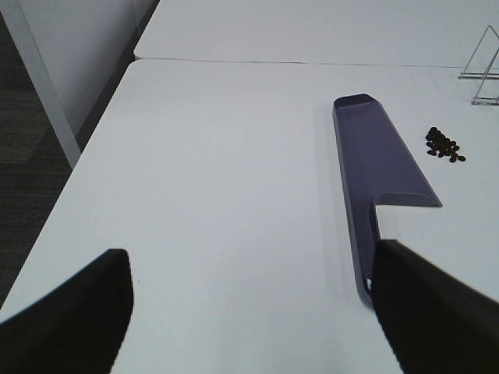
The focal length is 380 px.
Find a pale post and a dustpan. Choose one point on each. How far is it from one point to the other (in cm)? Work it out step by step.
Pale post: pixel (43, 86), depth ≈ 54.2 cm
Dustpan: pixel (382, 164), depth ≈ 50.2 cm
Difference in the image plane ≈ 47.3 cm
Depth difference = 54.2 − 50.2 = 4.0 cm
Total distance = √(difference in the image plane² + depth difference²) = √(47.3² + 4.0²) = 47.5 cm
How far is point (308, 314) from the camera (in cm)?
36.9
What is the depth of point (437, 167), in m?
0.51
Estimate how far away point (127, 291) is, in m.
0.12
